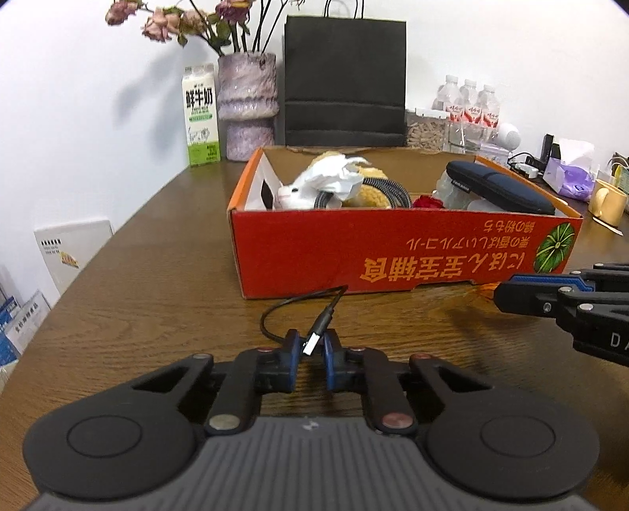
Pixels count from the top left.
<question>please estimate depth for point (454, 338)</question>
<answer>Its depth is about 18.2cm.</answer>
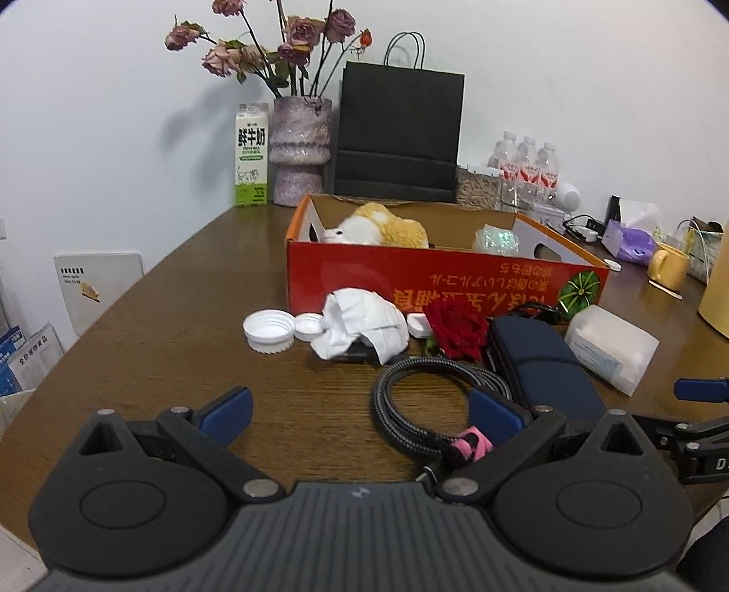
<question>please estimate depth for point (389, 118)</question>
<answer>Its depth is about 62.0cm.</answer>
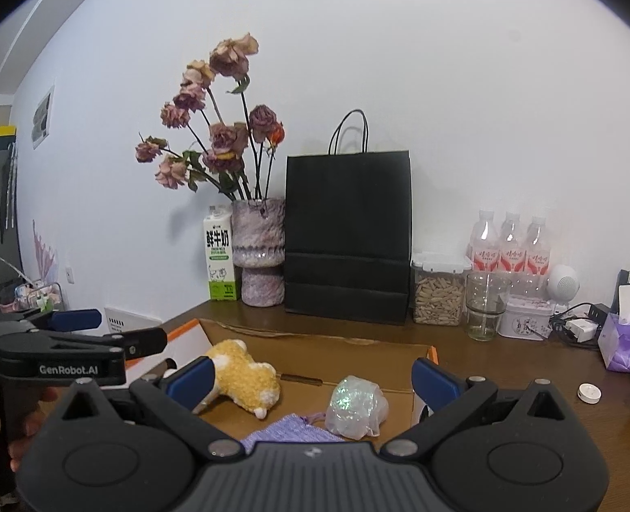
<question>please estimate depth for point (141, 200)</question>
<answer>Its depth is about 91.4cm.</answer>
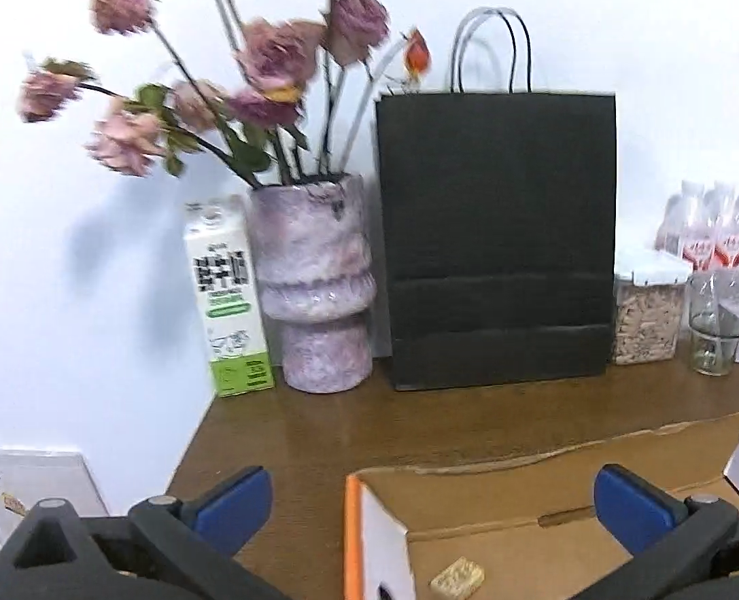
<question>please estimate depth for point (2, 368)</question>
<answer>Its depth is about 73.1cm.</answer>
